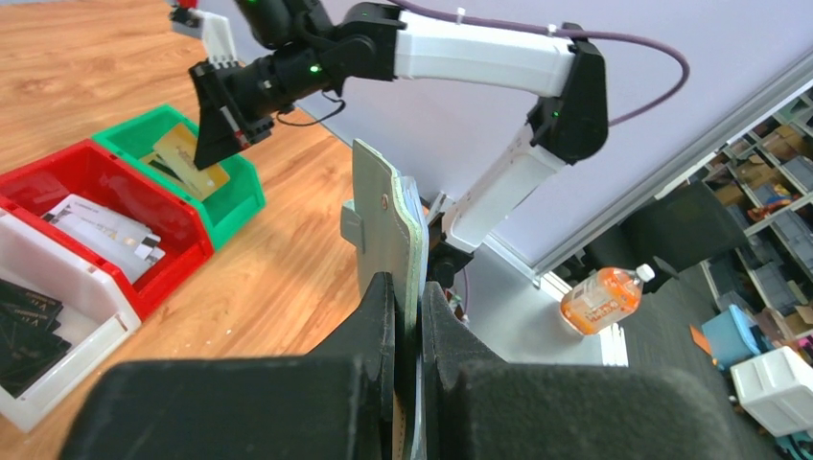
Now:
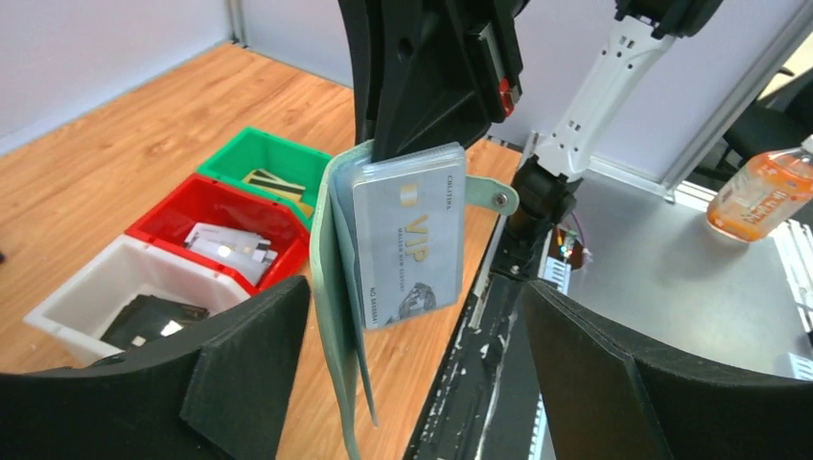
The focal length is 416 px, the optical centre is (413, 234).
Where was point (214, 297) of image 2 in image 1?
[78, 292]
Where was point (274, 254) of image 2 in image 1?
[161, 253]
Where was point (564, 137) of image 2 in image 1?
[477, 218]
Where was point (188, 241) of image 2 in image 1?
[54, 213]
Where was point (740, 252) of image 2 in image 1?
[576, 341]
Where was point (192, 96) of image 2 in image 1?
[97, 39]
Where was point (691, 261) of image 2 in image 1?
[542, 342]
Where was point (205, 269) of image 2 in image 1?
[79, 260]
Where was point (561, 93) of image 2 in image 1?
[475, 168]
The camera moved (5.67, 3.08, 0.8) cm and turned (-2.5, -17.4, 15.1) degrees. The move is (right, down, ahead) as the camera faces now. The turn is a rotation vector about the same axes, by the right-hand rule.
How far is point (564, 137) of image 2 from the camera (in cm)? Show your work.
In image 1: (477, 218)
Lens distortion: small
Corrected for the turn = (477, 218) rotated by (2.5, 17.4, -15.1) degrees = (606, 162)
Shift in x = 606 - 564 = 42 px
Pixels from centre = 606 - 413 = 193 px
Depth = (focal length × move right - pixels from centre × move ahead) / shift = (416 × 5.67 - 193 × 0.8) / 42 = (2358.72 - 154.4) / 42 = 2204.32 / 42 = 52.5 cm
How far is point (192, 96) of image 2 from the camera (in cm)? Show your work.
In image 1: (97, 39)
Lens distortion: small
Corrected for the turn = (97, 39) rotated by (2.5, 17.4, -15.1) degrees = (225, 113)
Shift in x = 225 - 192 = 33 px
Pixels from centre = 225 - 413 = -188 px
Depth = (focal length × move right - pixels from centre × move ahead) / shift = (416 × 5.67 - (-188) × 0.8) / 33 = (2358.72 - (-150.4)) / 33 = 2509.12 / 33 = 76.0 cm
